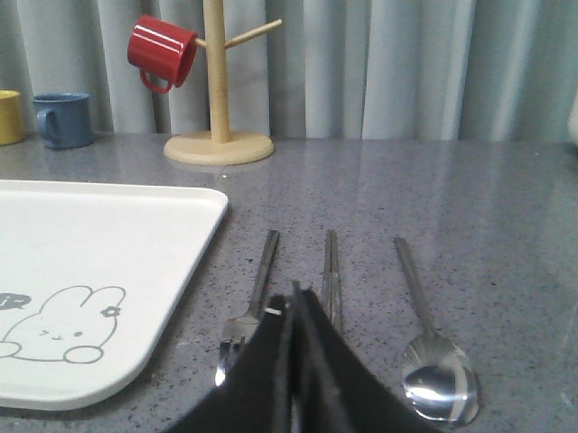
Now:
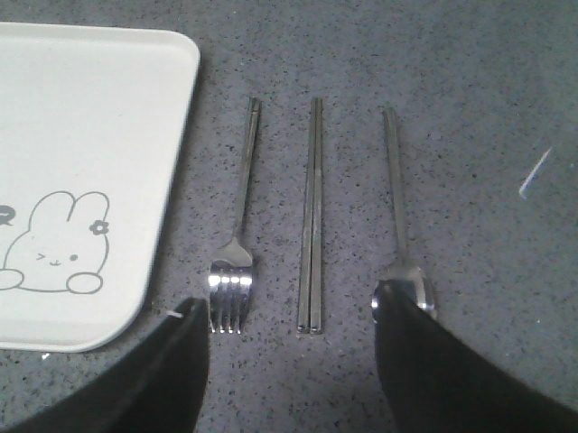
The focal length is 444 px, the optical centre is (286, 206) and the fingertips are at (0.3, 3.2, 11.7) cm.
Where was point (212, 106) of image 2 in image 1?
[235, 235]
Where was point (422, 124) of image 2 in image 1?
[432, 249]
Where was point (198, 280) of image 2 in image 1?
[205, 358]
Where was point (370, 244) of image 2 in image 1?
[394, 332]
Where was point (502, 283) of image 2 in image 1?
[549, 368]
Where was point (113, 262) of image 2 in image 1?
[118, 338]
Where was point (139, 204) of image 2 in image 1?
[155, 295]
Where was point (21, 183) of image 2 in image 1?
[44, 280]
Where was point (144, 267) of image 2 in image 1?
[149, 341]
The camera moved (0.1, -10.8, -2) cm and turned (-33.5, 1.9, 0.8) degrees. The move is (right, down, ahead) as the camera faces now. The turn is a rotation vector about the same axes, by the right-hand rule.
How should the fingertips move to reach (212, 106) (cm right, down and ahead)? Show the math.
In image 1: (235, 235)
Lens distortion: small
Corrected for the turn = (235, 235) rotated by (33.5, -1.9, -0.8) degrees = (209, -47)
Shift in y = -47 - 106 = -153 px
Pixels from centre = -47 - 206 = -253 px
Depth = (focal length × move down - pixels from centre × move ahead) / shift = (444 × (-10.8) - (-253) × (-2)) / (-153) = (-4795.2 - 506) / (-153) = -5301.2 / (-153) = 34.6 cm
Right of the camera = (x - centre x) × depth / focal length = (212 - 286) × 34.6 / 444 = -5.8 cm
Down from the camera = (y - centre y) × depth / focal length = (106 - 206) × 34.6 / 444 = -7.8 cm
Offset = (right, down, depth) - fingertips = (-5.8, -7.8, 34.6) - (0.3, 3.2, 11.7) = (-6.1, -11.0, 22.9) cm
If I closed now, would that point be between the fingertips? no
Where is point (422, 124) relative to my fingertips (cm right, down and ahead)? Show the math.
In image 1: (432, 249)
Lens distortion: small
Corrected for the turn = (432, 249) rotated by (33.5, -1.9, -0.8) degrees = (432, -31)
Shift in y = -31 - 124 = -155 px
Pixels from centre = -31 - 206 = -237 px
Depth = (focal length × move down - pixels from centre × move ahead) / shift = (444 × (-10.8) - (-237) × (-2)) / (-155) = (-4795.2 - 474) / (-155) = -5269.2 / (-155) = 34.0 cm
Right of the camera = (x - centre x) × depth / focal length = (422 - 286) × 34.0 / 444 = 10.4 cm
Down from the camera = (y - centre y) × depth / focal length = (124 - 206) × 34.0 / 444 = -6.3 cm
Offset = (right, down, depth) - fingertips = (10.4, -6.3, 34.0) - (0.3, 3.2, 11.7) = (10.1, -9.5, 22.3) cm
If I closed now, would that point be between the fingertips? no
